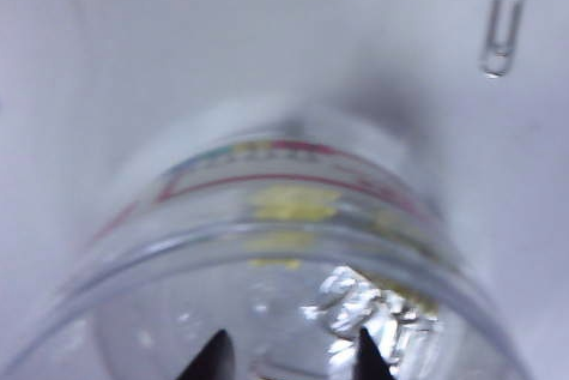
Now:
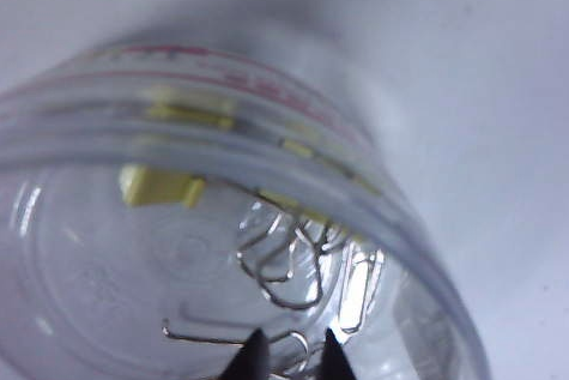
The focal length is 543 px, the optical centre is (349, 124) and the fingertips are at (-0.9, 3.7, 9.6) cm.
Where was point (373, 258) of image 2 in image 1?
[434, 328]
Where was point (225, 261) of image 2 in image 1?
[308, 318]
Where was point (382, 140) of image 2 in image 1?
[455, 232]
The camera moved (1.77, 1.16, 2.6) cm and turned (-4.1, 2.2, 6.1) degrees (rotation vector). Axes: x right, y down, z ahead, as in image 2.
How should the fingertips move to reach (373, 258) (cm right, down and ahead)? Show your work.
Same point in image 1: (434, 328)
Lens distortion: small
With the camera's turn undone = (434, 328) rotated by (4.1, -2.2, -6.1) degrees = (430, 275)
Parallax in x = 430 − 373 = 57 px
Pixels from centre = 430 − 349 = 81 px
Depth = (focal length × move right − pixels from centre × move ahead) ÷ parallax = (543 × 1.77 − 81 × 2.6) ÷ 57 = (961.11 − 210.6) ÷ 57 = 750.51 ÷ 57 = 13.2 cm
Right of the camera = (x − centre x) × depth ÷ focal length = (373 − 349) × 13.2 ÷ 543 = 0.6 cm
Down from the camera = (y − centre y) × depth ÷ focal length = (258 − 124) × 13.2 ÷ 543 = 3.3 cm
From the fingertips = (right, down, depth) − fingertips = (0.6, 3.3, 13.2) − (-0.9, 3.7, 9.6) = (1.5, -0.4, 3.6) cm
Would closing now pinch that exact spot? no
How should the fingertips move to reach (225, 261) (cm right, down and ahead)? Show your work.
Same point in image 1: (308, 318)
Lens distortion: small
With the camera's turn undone = (308, 318) rotated by (4.1, -2.2, -6.1) degrees = (307, 280)
Parallax in x = 307 − 225 = 82 px
Pixels from centre = 307 − 349 = -42 px
Depth = (focal length × move right − pixels from centre × move ahead) ÷ parallax = (543 × 1.77 − (-42) × 2.6) ÷ 82 = (961.11 − (-109.2)) ÷ 82 = 1070.31 ÷ 82 = 13.1 cm
Right of the camera = (x − centre x) × depth ÷ focal length = (225 − 349) × 13.1 ÷ 543 = -3.0 cm
Down from the camera = (y − centre y) × depth ÷ focal length = (261 − 124) × 13.1 ÷ 543 = 3.3 cm
From the fingertips = (right, down, depth) − fingertips = (-3.0, 3.3, 13.1) − (-0.9, 3.7, 9.6) = (-2.1, -0.4, 3.5) cm
Would closing now pinch that exact spot? no
